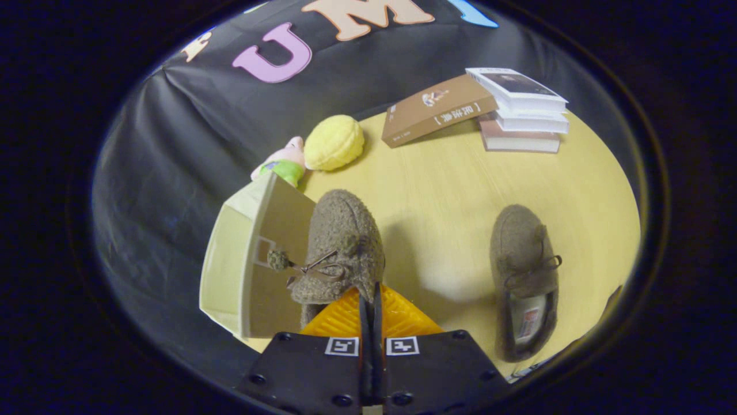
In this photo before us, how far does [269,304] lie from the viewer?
0.580ft

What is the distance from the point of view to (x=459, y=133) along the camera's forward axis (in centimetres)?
34.0

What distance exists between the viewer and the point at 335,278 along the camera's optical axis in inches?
4.73

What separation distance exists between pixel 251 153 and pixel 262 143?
96 millimetres

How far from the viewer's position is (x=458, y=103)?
0.27m

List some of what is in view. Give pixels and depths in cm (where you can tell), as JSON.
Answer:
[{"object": "brown book", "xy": [438, 109], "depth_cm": 29.8}, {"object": "pale cream storage box", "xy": [253, 260], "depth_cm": 18.1}, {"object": "fuzzy grey-brown shoe", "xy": [340, 241]}, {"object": "yellow shell-shaped toy", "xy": [334, 142], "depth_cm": 37.9}, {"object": "wooden table", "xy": [449, 184], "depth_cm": 30.5}]

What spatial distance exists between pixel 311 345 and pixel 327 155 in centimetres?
40.5

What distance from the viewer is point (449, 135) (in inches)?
13.71

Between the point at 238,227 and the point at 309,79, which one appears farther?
the point at 309,79

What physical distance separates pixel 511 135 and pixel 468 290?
31.6 centimetres

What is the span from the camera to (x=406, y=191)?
336 millimetres

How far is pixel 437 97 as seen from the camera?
1.047 ft

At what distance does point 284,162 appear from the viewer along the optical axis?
1.483ft

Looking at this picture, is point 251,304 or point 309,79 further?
point 309,79

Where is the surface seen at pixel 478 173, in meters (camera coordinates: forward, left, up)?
(0.289, -0.184, 0.084)

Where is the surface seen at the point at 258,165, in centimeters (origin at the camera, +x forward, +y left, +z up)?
(81.5, 59.6, 29.1)

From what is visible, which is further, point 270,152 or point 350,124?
point 270,152

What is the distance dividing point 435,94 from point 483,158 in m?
0.21
